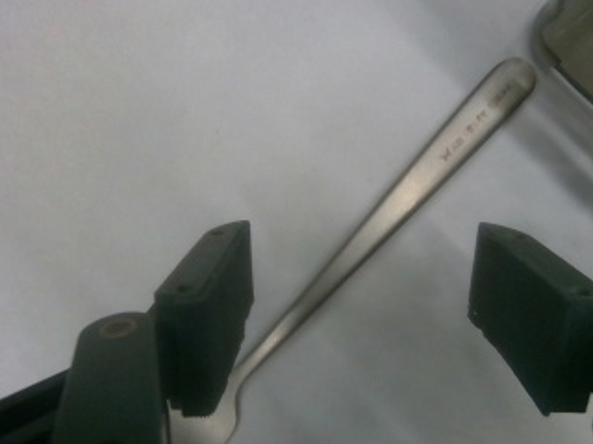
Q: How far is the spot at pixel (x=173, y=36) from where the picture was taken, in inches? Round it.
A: 5 inches
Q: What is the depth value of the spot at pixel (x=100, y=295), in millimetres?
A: 132 millimetres
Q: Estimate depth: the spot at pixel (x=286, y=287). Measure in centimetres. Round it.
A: 12 centimetres
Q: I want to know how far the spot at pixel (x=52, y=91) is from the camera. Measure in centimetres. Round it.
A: 13 centimetres
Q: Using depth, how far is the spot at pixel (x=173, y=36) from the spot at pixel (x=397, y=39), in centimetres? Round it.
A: 7 centimetres
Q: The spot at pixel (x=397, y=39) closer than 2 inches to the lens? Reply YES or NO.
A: NO
